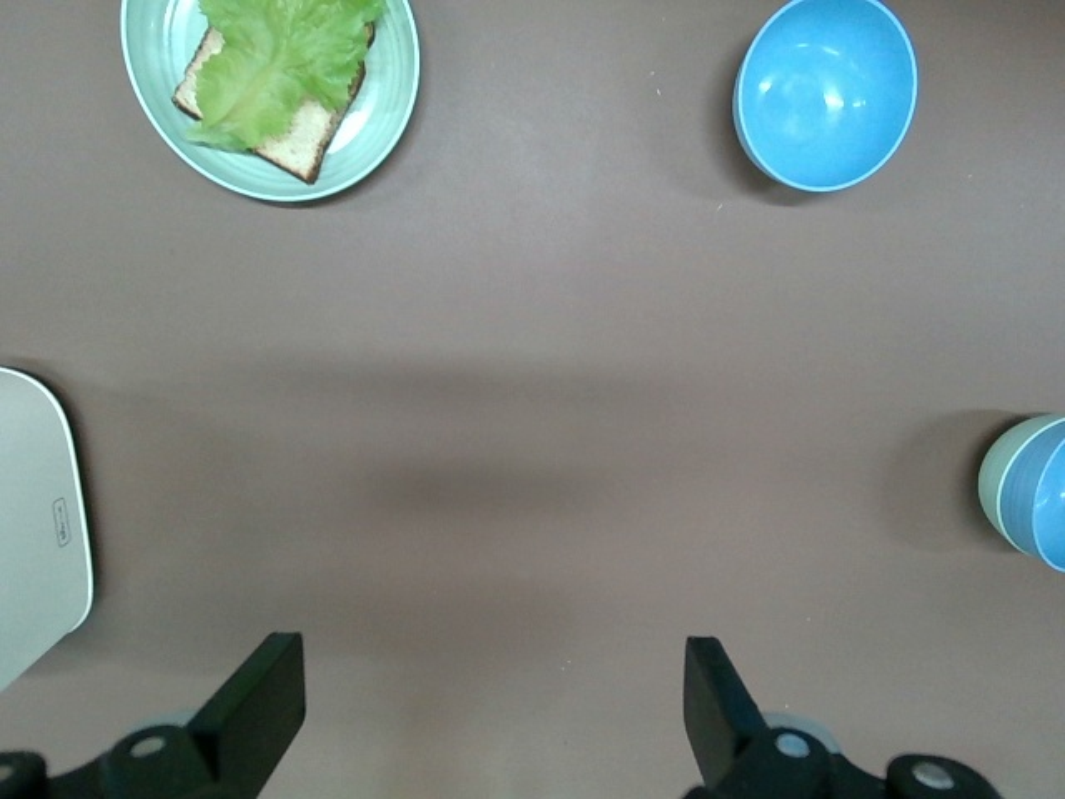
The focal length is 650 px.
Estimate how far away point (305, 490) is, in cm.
54.9
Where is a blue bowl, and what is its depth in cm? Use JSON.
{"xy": [826, 84], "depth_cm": 49.9}
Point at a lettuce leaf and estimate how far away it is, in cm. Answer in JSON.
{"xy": [290, 50], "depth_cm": 43.7}
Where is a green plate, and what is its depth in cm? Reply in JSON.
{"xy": [160, 29], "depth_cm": 44.6}
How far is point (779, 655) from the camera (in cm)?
63.2
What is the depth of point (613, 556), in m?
0.589
